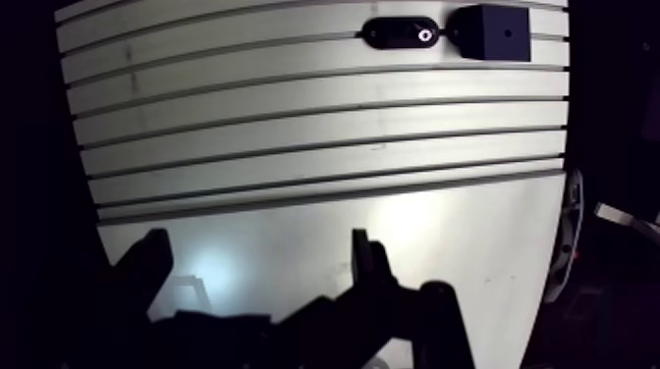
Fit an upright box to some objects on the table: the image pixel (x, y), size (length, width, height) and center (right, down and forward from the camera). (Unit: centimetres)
1. black oval device: [401, 32], [10.7, 4.4, 2.6], [9.5, -20.4, 46.8] cm

